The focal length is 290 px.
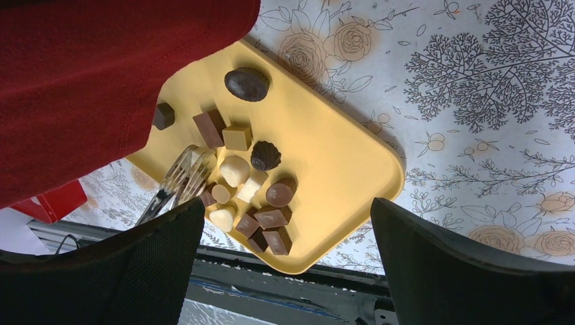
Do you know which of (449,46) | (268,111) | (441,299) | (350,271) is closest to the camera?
(441,299)

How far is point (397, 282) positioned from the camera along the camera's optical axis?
11.5cm

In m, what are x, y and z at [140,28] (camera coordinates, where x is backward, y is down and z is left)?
(-0.104, -0.049, 0.054)

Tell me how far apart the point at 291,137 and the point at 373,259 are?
0.158 m

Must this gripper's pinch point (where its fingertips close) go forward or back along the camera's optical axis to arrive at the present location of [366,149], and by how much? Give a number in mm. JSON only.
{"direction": "forward", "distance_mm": 93}

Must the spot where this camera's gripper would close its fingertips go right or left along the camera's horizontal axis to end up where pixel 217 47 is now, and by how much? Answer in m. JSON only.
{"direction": "left", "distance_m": 0.036}

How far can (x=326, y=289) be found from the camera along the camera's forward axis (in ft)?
1.205

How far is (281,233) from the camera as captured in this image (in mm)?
323

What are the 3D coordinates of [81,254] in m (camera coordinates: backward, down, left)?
(-0.075, 0.023, 0.054)

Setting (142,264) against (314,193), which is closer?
(142,264)

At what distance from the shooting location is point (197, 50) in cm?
14.2

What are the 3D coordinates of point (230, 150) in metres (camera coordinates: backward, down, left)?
(-0.301, -0.016, 0.062)

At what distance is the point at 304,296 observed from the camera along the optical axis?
396 mm

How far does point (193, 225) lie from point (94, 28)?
83 millimetres

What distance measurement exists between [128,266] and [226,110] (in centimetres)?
21.4

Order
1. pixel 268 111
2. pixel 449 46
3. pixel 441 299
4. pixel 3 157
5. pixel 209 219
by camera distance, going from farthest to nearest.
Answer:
pixel 209 219 > pixel 268 111 > pixel 449 46 > pixel 3 157 > pixel 441 299

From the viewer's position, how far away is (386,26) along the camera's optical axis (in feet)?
0.628

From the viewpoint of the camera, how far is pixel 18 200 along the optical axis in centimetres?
12.1

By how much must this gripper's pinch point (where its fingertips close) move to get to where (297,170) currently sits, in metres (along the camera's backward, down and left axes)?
(-0.133, -0.014, -0.008)

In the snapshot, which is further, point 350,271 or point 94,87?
point 350,271

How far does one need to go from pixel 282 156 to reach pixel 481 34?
0.578ft

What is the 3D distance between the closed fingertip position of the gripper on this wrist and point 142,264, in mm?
77

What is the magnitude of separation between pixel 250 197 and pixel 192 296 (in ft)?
1.110

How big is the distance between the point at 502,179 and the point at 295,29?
18.9 centimetres

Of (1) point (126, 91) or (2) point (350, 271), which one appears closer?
(1) point (126, 91)

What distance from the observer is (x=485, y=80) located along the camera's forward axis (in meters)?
0.186

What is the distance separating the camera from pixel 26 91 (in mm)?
94
